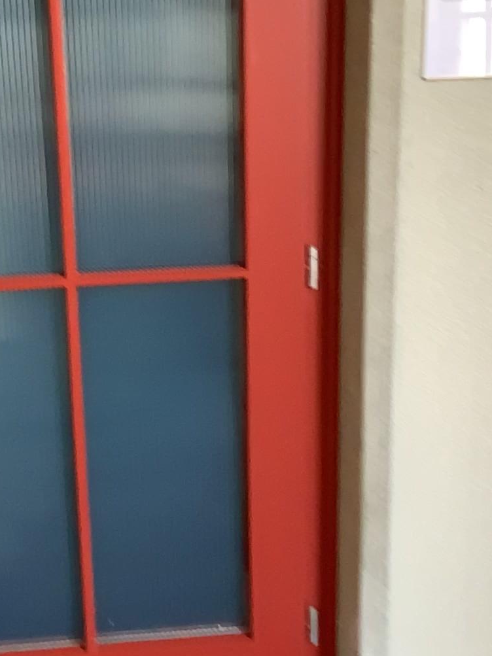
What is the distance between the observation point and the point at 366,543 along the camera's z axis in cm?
238

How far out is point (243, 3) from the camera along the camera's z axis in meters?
2.09

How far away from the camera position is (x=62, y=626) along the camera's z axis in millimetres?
2422

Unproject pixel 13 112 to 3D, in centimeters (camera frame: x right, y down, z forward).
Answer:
(-50, -46, 219)

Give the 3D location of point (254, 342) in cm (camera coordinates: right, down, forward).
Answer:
(2, 3, 227)

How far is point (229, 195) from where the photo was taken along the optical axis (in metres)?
2.23

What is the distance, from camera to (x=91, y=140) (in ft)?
7.06

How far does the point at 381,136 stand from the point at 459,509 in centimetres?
86

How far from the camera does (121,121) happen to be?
2.15m

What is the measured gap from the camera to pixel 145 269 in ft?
7.34

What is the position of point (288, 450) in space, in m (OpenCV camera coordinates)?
(0.09, 0.27, 2.36)

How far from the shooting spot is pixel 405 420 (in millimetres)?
2319

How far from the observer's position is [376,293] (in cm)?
223
